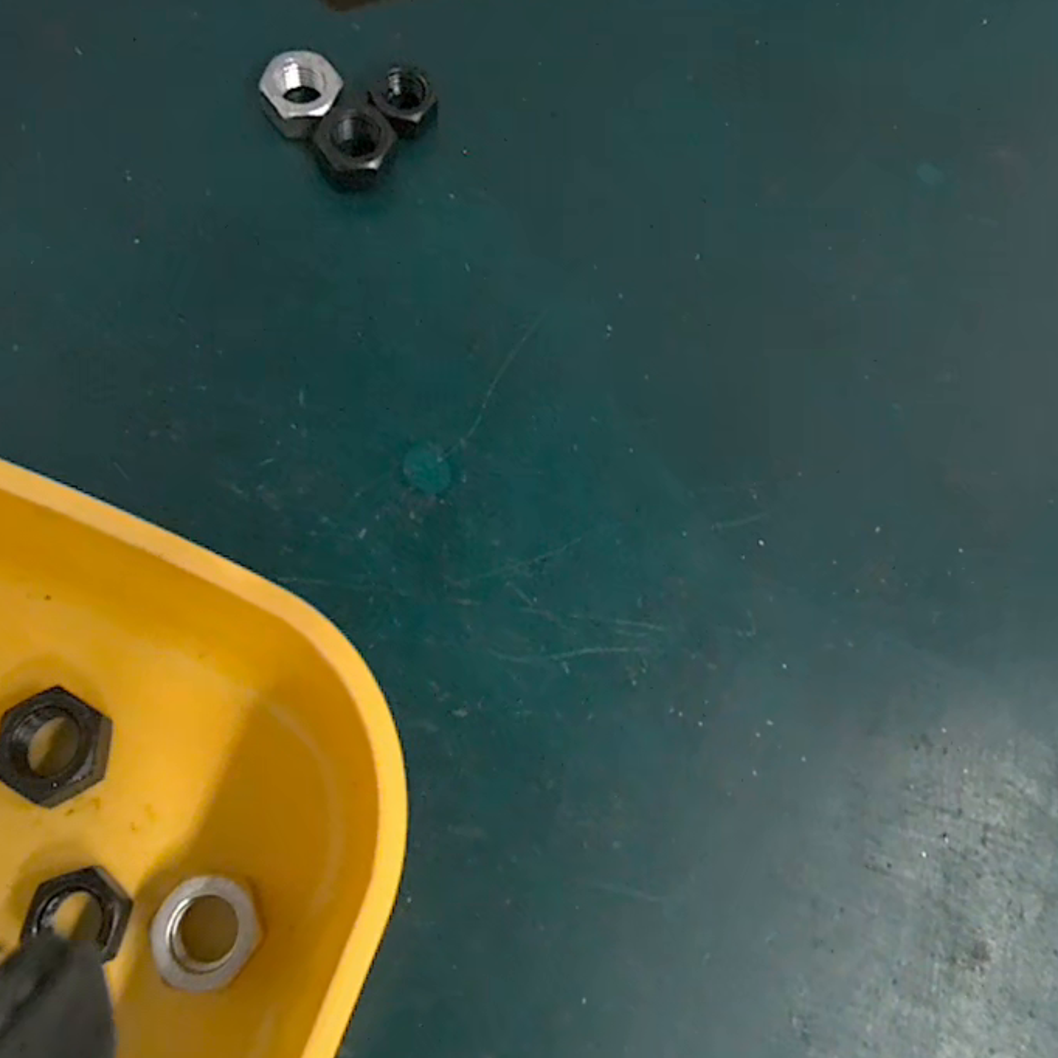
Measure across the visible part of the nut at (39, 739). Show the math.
True size ≈ 2.8 cm
Edge pixels: (3, 715), (100, 779)
Size in the image = √((100 − 3)² + (779 − 715)²) = 116 px
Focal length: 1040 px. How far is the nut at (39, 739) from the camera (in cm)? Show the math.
Distance from the camera = focal length × true size / size in the image = 1040 × 2.8 / 116 = 25.1 cm
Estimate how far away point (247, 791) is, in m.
0.266
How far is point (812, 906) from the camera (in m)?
0.280
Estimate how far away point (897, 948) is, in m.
0.280
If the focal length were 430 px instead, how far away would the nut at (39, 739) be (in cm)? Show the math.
Distance from the camera = focal length × true size / size in the image = 430 × 2.8 / 116 = 10.4 cm
